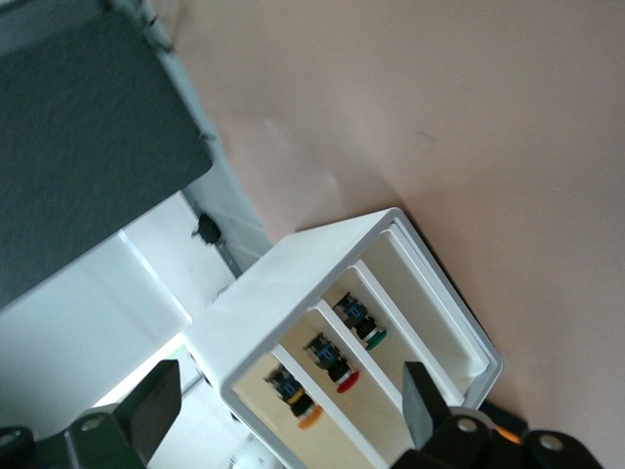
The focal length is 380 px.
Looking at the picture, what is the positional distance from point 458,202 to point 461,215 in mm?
17

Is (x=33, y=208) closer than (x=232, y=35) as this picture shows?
No

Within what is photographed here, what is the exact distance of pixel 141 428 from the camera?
11.7 centimetres

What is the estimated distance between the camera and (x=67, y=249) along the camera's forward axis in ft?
8.022

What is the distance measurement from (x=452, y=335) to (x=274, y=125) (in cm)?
39.7

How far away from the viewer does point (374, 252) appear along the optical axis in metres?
0.484

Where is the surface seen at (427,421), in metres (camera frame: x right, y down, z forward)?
(0.035, 0.057, 0.116)

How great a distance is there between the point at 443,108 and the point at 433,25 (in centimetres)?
7.0

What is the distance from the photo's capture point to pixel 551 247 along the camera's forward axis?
1.141ft

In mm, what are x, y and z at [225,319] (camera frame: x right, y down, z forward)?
(-126, 113, 525)

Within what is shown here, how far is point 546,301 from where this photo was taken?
395 millimetres

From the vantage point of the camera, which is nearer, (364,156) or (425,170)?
(425,170)

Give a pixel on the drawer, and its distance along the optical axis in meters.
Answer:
(332, 447), 0.470 meters

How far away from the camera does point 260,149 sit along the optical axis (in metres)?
0.648

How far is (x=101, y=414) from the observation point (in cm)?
11.1

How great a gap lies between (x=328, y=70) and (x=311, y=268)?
0.228m

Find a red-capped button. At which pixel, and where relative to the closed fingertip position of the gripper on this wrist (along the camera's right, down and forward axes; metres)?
(331, 362), offset (0.031, 0.100, 0.330)

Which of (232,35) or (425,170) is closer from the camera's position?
(425,170)

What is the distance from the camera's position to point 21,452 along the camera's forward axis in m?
0.095
